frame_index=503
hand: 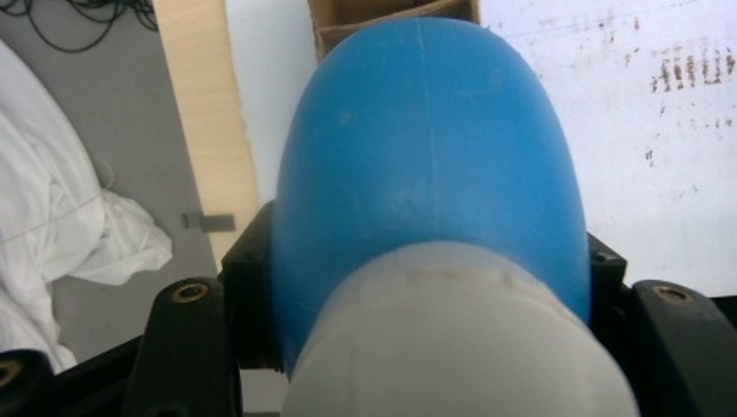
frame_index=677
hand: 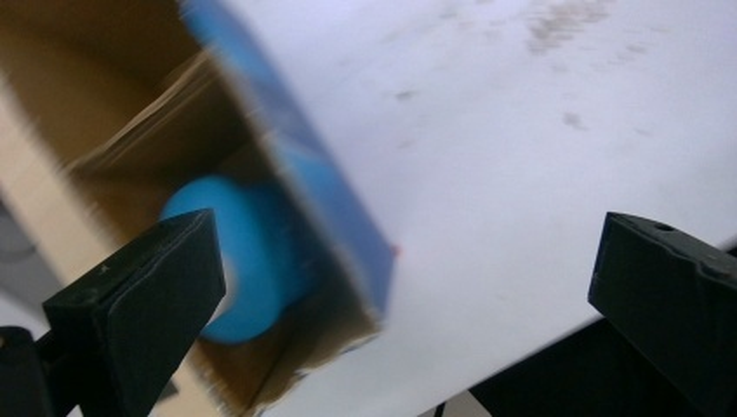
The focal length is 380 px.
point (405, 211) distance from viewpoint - 33.7 cm
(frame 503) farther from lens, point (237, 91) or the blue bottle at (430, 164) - Point (237, 91)
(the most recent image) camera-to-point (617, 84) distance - 31.4 cm
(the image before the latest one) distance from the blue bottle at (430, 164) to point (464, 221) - 1.4 cm
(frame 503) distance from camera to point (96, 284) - 123.4 cm
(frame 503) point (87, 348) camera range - 129.2 cm
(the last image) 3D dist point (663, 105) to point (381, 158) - 24.0 cm
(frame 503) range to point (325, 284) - 7.9 cm
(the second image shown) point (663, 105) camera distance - 31.3 cm
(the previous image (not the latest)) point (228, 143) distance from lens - 43.7 cm
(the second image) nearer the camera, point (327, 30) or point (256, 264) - Point (256, 264)
